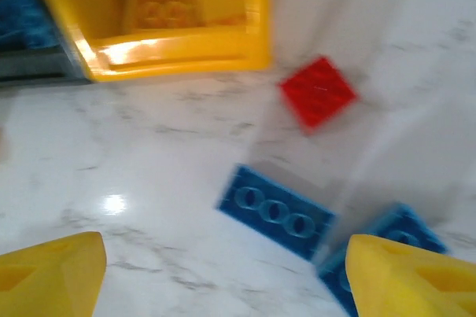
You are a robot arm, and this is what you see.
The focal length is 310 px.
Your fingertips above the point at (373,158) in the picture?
Nope.

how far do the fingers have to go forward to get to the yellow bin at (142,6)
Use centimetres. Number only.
16.0

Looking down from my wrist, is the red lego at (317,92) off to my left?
Nope.

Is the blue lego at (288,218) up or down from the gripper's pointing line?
down

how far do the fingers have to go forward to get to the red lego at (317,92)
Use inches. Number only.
3.6

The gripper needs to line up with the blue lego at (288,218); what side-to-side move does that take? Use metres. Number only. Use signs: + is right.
+0.036

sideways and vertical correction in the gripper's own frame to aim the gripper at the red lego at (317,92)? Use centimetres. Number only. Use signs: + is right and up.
[+4.9, +2.1]

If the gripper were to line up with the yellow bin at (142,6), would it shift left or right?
left

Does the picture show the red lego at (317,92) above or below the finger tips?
Above.

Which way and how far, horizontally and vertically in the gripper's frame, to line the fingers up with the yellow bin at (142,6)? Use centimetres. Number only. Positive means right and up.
[-5.9, +6.1]

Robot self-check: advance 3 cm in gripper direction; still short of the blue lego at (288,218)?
Yep.

